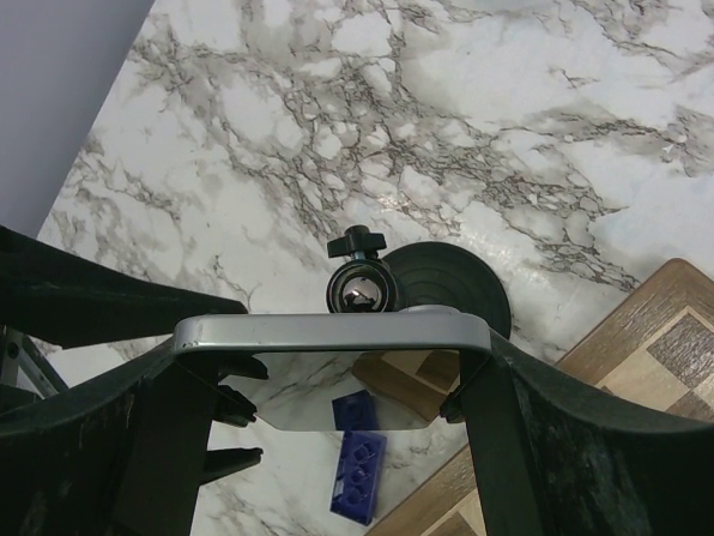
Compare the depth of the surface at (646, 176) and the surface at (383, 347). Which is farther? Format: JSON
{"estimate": "surface at (646, 176)"}
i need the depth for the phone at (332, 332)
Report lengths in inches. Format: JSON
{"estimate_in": 3.8}
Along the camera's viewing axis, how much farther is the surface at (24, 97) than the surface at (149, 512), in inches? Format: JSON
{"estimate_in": 15.9}
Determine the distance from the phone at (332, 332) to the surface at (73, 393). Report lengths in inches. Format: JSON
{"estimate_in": 2.0}
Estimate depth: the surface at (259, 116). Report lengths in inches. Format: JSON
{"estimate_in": 17.0}
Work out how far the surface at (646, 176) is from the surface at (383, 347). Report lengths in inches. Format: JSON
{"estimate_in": 11.1}
